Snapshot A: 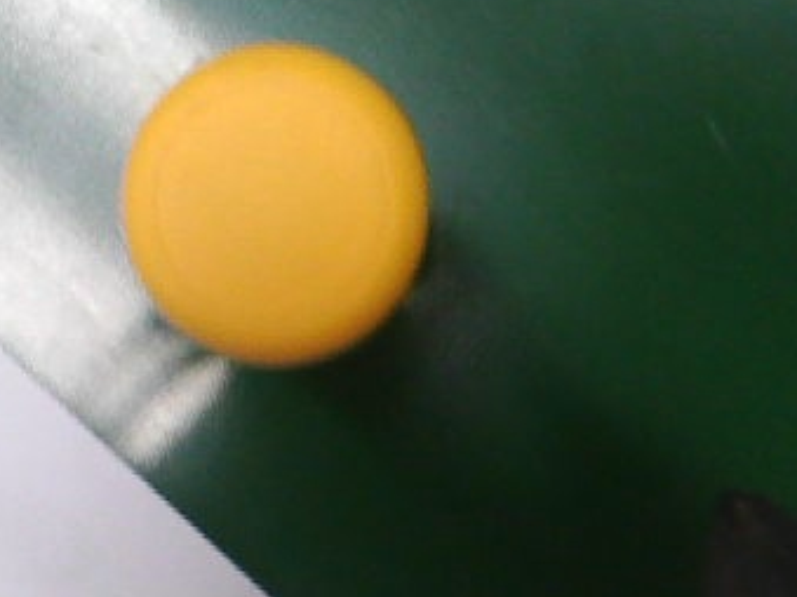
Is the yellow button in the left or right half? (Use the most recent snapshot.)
Left.

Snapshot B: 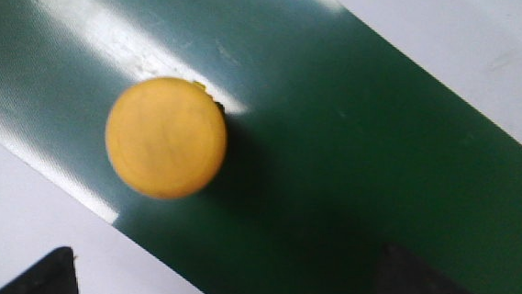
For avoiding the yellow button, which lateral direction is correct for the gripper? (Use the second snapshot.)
Right.

